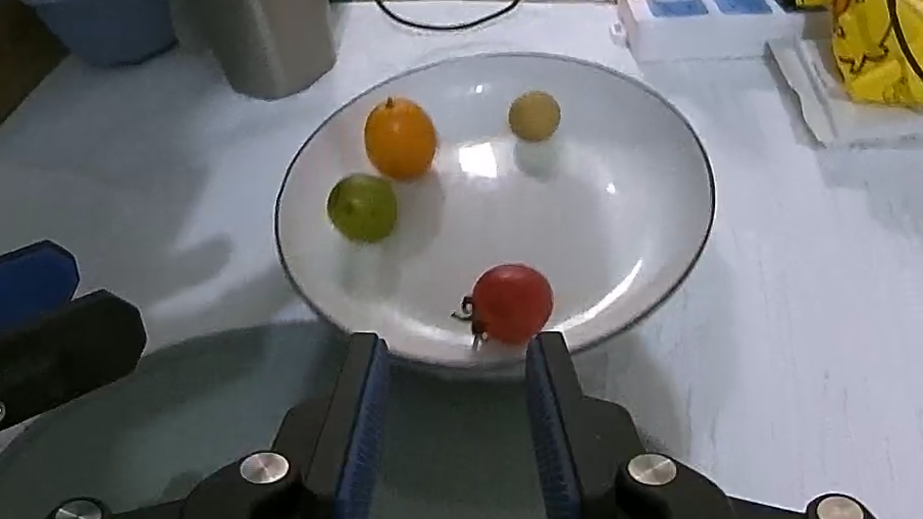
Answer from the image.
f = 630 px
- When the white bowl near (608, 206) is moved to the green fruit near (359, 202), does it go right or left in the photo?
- Left
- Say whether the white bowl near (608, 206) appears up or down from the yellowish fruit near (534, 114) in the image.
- Down
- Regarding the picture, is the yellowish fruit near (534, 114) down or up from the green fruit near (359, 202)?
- Up
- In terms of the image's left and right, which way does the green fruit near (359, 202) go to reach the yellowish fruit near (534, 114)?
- Right
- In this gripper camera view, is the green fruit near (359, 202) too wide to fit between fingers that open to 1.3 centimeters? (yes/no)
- Yes
